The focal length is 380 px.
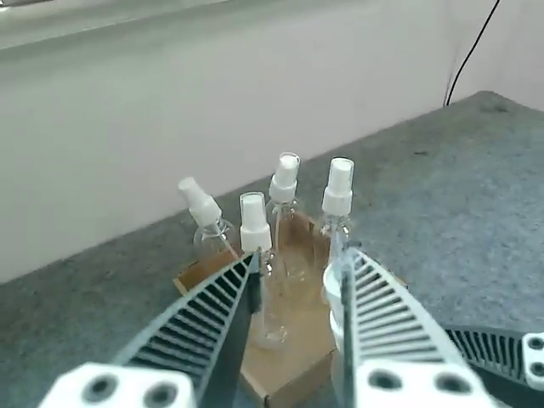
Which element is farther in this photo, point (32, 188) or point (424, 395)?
point (32, 188)

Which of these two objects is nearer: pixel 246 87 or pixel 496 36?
pixel 246 87

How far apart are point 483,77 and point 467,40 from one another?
0.328ft

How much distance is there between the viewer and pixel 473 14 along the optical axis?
0.600 m

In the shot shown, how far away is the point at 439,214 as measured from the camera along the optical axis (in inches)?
17.15

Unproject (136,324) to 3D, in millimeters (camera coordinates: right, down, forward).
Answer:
(-133, 118, 377)

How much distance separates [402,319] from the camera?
0.093m

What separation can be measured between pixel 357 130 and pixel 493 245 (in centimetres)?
28.4

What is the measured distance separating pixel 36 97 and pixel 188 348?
0.380 meters

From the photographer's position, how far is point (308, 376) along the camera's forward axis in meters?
0.301

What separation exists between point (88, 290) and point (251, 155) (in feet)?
0.857

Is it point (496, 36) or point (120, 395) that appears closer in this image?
point (120, 395)

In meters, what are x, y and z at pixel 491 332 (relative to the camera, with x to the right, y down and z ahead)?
(0.085, 0.050, 0.149)

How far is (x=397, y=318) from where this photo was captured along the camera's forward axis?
94 mm

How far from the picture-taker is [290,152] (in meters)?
0.566

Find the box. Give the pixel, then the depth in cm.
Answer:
(288, 382), 29.6 cm

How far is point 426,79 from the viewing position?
2.048ft

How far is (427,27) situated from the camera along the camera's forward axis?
56.9 cm
